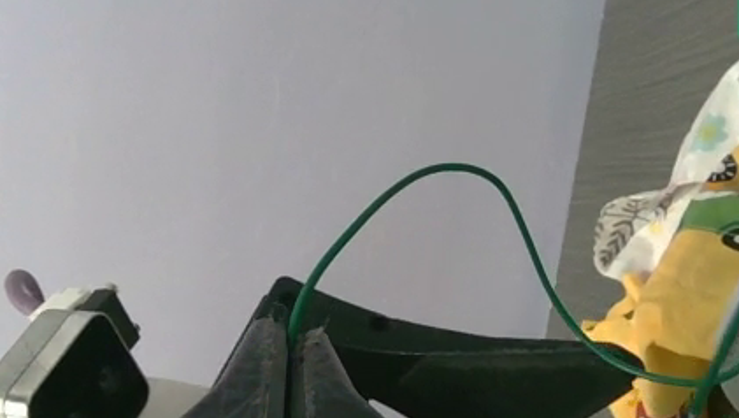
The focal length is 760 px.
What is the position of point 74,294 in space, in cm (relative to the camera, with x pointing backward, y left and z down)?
(-24.9, 10.0, 2.9)

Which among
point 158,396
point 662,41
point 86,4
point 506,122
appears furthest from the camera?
point 506,122

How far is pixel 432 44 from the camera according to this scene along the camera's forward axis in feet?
2.690

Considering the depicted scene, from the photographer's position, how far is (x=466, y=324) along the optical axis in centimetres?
83.0

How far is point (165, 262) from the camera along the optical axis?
0.779 m

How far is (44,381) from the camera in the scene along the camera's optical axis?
0.667ft

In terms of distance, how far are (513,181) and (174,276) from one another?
1.231 feet

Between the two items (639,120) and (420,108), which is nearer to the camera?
(639,120)

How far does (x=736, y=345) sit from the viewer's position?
0.179 meters

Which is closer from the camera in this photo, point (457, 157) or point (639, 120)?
point (639, 120)

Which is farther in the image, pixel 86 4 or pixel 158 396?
pixel 86 4

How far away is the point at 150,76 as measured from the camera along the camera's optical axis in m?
0.774

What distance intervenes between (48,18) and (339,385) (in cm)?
75.6

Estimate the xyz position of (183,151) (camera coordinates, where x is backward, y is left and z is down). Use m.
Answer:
(-0.780, 0.194, -0.059)

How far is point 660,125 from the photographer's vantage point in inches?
24.05

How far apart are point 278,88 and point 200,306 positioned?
242 mm

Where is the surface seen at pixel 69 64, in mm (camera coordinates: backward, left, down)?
(-760, 307, -148)

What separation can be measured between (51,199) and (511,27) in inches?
20.28

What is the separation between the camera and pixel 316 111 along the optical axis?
802 mm

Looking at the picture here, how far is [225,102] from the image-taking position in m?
0.786

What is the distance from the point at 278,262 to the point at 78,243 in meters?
0.209

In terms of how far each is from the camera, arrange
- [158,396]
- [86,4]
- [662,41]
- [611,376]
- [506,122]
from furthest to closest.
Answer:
[506,122] → [86,4] → [662,41] → [158,396] → [611,376]

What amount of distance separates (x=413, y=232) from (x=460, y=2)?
24.7 centimetres
